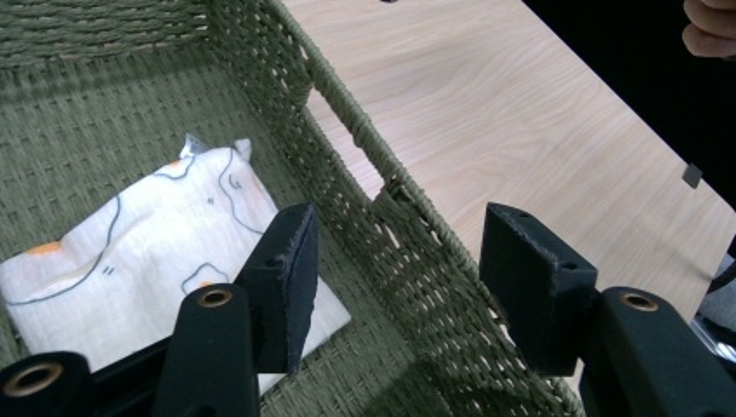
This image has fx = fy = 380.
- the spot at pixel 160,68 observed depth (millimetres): 311
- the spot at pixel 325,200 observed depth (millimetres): 280
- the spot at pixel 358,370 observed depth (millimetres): 252
